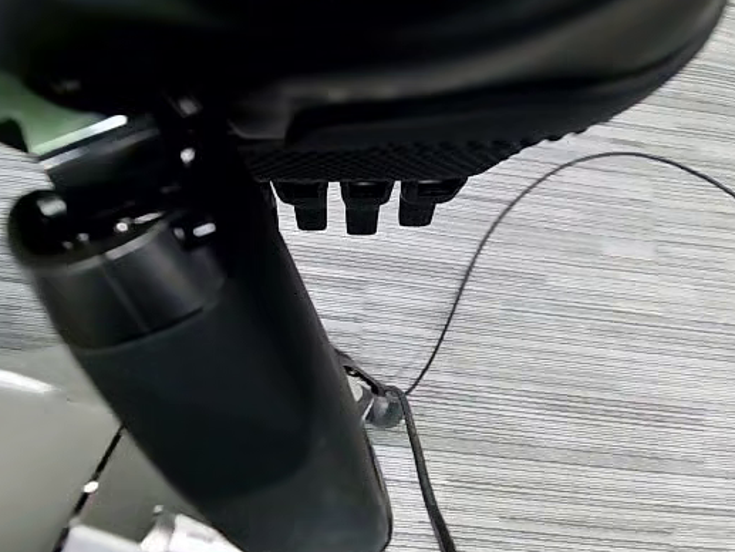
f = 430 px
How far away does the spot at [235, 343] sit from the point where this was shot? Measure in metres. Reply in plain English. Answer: I'd say 0.063 m.
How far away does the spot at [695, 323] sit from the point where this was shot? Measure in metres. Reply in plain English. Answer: I'd say 0.737 m.
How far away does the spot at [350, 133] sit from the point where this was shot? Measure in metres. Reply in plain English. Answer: I'd say 0.063 m.
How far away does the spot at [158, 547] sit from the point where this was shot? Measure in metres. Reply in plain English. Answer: I'd say 0.150 m.
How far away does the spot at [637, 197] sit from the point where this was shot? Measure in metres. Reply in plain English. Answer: I'd say 0.800 m.
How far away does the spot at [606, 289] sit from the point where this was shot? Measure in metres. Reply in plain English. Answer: I'd say 0.739 m.
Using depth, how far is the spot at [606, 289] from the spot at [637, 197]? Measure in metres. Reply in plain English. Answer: Just about 0.188 m.
